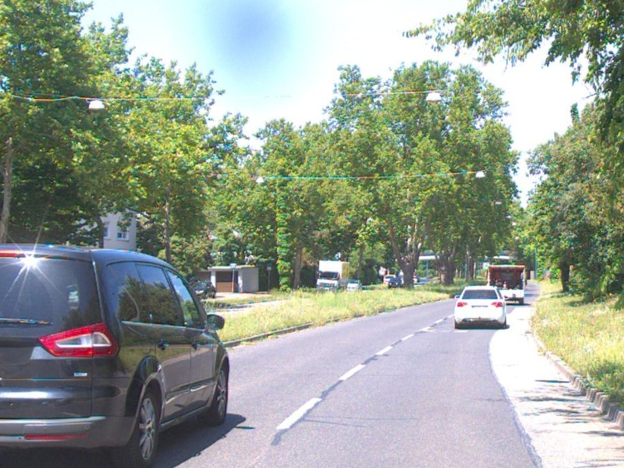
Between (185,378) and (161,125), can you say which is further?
(161,125)

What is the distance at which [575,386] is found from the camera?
16.5 metres

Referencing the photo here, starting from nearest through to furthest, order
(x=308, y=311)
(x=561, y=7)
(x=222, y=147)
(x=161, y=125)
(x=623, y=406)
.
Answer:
(x=561, y=7), (x=623, y=406), (x=308, y=311), (x=161, y=125), (x=222, y=147)

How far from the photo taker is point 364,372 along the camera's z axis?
19.6 metres

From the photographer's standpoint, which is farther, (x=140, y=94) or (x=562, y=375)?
(x=140, y=94)

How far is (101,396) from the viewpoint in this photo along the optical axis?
7740 millimetres

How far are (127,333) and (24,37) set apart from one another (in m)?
37.0

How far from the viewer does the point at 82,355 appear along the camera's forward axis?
301 inches

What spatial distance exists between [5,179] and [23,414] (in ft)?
132

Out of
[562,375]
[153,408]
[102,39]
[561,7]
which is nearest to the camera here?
[153,408]

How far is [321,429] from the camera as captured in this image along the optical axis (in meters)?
11.7

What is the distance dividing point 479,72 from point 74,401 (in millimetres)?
8266

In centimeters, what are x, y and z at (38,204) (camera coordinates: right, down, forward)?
(-1153, -115, 4853)

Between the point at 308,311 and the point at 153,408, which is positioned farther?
the point at 308,311

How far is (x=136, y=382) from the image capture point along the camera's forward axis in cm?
849

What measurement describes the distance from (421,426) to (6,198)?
36.9 m

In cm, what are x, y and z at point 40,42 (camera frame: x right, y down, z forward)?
(-1014, -685, 4319)

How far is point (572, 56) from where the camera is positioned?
45.0 feet

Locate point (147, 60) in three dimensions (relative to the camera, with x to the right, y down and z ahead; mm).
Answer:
(-8300, -8380, 57580)

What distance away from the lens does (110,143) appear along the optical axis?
47466mm

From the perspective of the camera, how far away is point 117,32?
5540cm

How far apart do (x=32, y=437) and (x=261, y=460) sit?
2.60 m

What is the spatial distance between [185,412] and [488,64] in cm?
647
